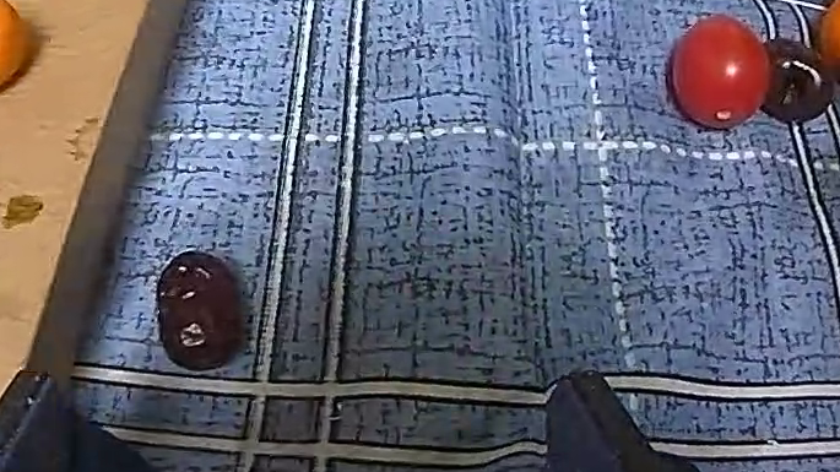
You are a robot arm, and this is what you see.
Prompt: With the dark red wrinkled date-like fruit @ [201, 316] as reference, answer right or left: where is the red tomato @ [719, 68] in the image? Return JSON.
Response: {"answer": "right"}

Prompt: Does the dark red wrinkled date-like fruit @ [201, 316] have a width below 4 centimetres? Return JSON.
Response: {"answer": true}

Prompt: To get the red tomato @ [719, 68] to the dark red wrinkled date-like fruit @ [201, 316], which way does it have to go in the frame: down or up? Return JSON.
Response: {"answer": "down"}

